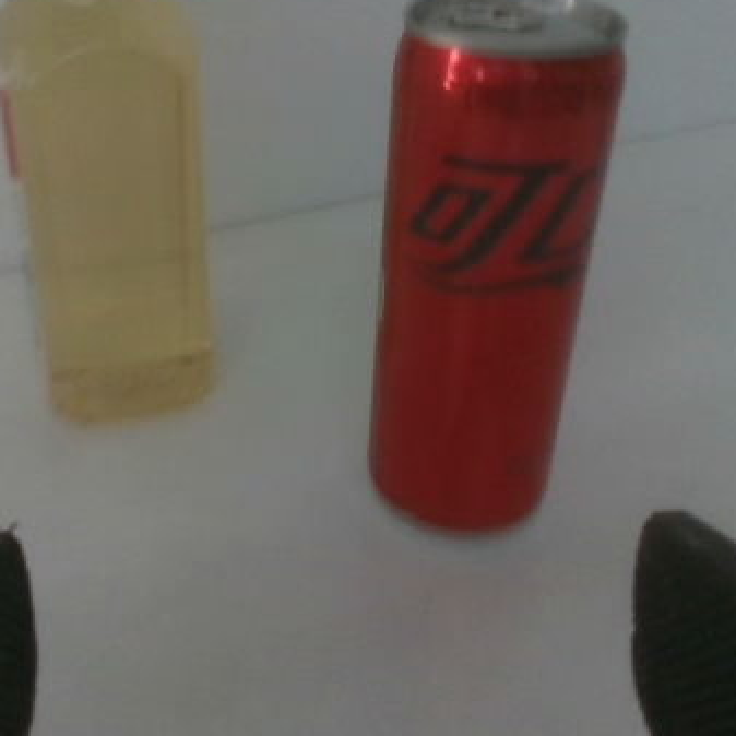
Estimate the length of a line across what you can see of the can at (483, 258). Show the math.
Physical span ≈ 5.4 cm
Edge pixels: (382, 243), (585, 274)
Apparent span = √((585 − 382)² + (274 − 243)²) = 205 px
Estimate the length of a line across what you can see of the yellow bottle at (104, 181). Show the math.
Physical span ≈ 5.6 cm
Edge pixels: (22, 189), (203, 173)
Apparent span = √((203 − 22)² + (189 − 173)²) = 182 px
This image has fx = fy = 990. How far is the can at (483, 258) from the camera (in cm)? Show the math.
Depth = focal length × physical span / apparent span = 990 × 5.4 / 205 = 26.1 cm
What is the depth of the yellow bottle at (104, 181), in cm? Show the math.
Depth = focal length × physical span / apparent span = 990 × 5.6 / 182 = 30.5 cm
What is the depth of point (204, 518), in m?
0.313
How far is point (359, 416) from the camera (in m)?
0.368
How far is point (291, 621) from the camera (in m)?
0.275
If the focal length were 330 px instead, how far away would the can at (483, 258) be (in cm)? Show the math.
Depth = focal length × physical span / apparent span = 330 × 5.4 / 205 = 8.7 cm
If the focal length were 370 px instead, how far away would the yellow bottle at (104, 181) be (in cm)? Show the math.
Depth = focal length × physical span / apparent span = 370 × 5.6 / 182 = 11.4 cm
